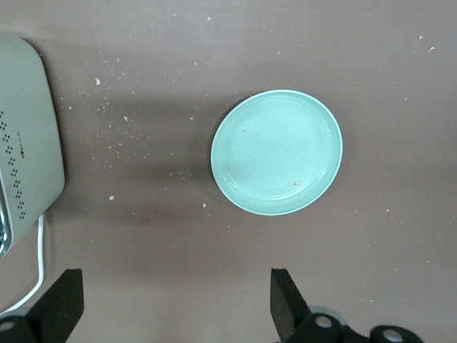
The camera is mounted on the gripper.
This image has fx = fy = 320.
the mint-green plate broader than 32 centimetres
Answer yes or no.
no
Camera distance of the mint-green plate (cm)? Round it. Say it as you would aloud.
forty-nine centimetres
